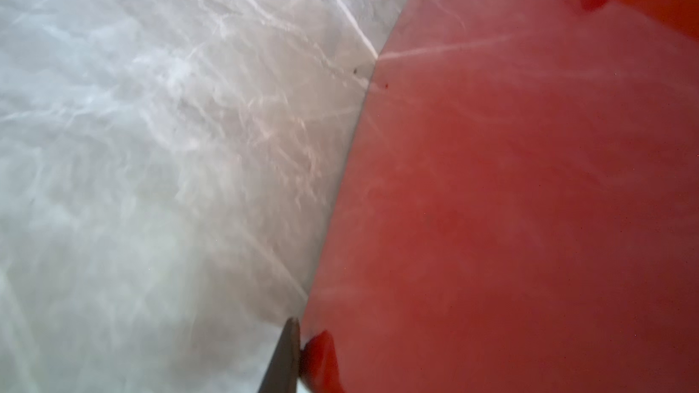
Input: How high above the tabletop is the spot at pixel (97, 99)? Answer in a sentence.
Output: Its height is 0.000 m.
